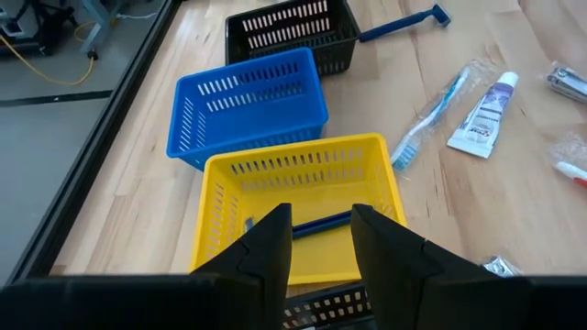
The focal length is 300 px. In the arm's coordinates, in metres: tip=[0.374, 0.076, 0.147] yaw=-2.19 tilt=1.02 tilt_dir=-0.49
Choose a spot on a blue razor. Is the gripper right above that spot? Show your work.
Blue razor: at (316, 223)
Going straight down, the gripper lands at: (345, 295)
Gap right in the image ≈ -0.021 m
Gap up in the image ≈ 0.069 m
Image right, in the arm's axes = (cos(yaw), sin(yaw)) = (cos(-2.19), sin(-2.19)) = (-0.580, -0.814)
Image up, in the arm's axes = (-sin(yaw), cos(yaw)) = (0.814, -0.580)
Move = gap right × image right + gap up × image up = -0.021 × (-0.580, -0.814) + 0.069 × (0.814, -0.580) = (0.068, -0.023) m
Goal = tip + move = (0.374, 0.076) + (0.068, -0.023) = (0.442, 0.053) m
Distance to move = √(0.068² + (-0.023)²) = 0.072 m
Lined up (within 0.02 m)? 0.072 ≥ 0.02, so no
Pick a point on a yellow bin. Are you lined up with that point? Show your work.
Yellow bin: at (303, 179)
Going straight down, the gripper lands at: (345, 295)
Gap right in the image ≈ -0.030 m
Gap up in the image ≈ 0.111 m
Image right, in the arm's axes = (cos(yaw), sin(yaw)) = (cos(-2.19), sin(-2.19)) = (-0.580, -0.814)
Image up, in the arm's axes = (-sin(yaw), cos(yaw)) = (0.814, -0.580)
Move = gap right × image right + gap up × image up = -0.030 × (-0.580, -0.814) + 0.111 × (0.814, -0.580) = (0.108, -0.040) m
Goal = tip + move = (0.374, 0.076) + (0.108, -0.040) = (0.482, 0.036) m
Distance to move = √(0.108² + (-0.040)²) = 0.115 m
Lined up (within 0.02 m)? 0.115 ≥ 0.02, so no
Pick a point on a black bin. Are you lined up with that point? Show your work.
Black bin: at (293, 32)
Going straight down, the gripper lands at: (345, 295)
Gap right in the image ≈ -0.037 m
Gap up in the image ≈ 0.348 m
Image right, in the arm's axes = (cos(yaw), sin(yaw)) = (cos(-2.19), sin(-2.19)) = (-0.580, -0.814)
Image up, in the arm's axes = (-sin(yaw), cos(yaw)) = (0.814, -0.580)
Move = gap right × image right + gap up × image up = -0.037 × (-0.580, -0.814) + 0.348 × (0.814, -0.580) = (0.305, -0.172) m
Goal = tip + move = (0.374, 0.076) + (0.305, -0.172) = (0.679, -0.096) m
Distance to move = √(0.305² + (-0.172)²) = 0.350 m
Lined up (within 0.02 m)? 0.350 ≥ 0.02, so no
